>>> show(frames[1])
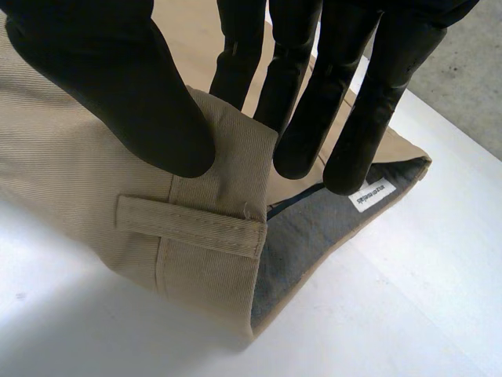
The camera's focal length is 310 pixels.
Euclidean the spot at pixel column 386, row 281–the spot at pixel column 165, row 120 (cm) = 20.2
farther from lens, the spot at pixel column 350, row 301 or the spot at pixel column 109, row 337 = spot at pixel column 350, row 301
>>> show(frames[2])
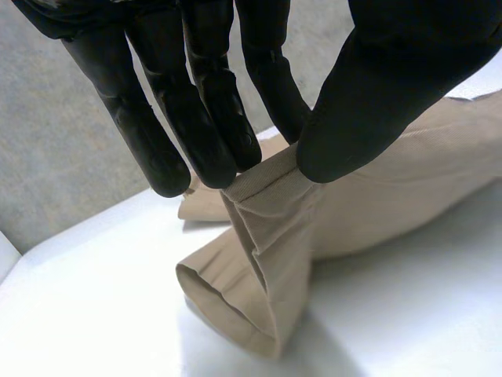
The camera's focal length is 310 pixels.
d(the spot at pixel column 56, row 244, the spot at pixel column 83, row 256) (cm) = 14.4
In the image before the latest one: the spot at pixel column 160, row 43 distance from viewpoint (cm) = 6.8
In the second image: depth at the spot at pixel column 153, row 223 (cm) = 57.2
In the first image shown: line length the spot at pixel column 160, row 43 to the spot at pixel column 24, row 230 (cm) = 12.0
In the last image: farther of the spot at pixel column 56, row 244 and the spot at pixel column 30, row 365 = spot at pixel column 56, row 244
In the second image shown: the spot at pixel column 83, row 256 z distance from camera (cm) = 54.8
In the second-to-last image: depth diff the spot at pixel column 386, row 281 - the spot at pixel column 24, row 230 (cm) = 7.9
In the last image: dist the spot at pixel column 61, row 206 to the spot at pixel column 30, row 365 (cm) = 43.1
